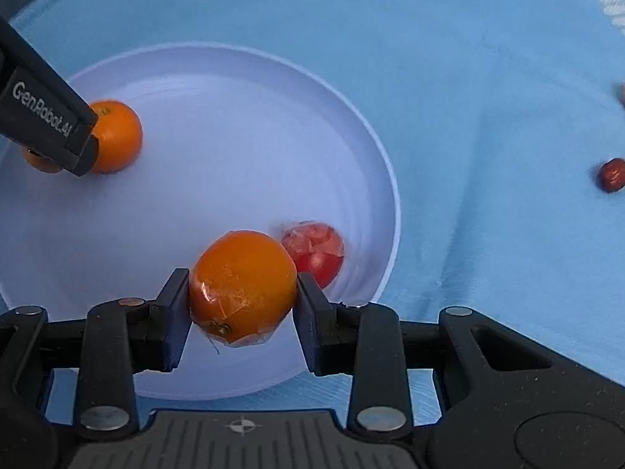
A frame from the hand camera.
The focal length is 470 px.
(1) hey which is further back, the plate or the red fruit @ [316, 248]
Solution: plate
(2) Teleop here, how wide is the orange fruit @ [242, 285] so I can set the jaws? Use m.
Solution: 0.03
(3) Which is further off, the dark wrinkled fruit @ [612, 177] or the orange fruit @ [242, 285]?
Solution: dark wrinkled fruit
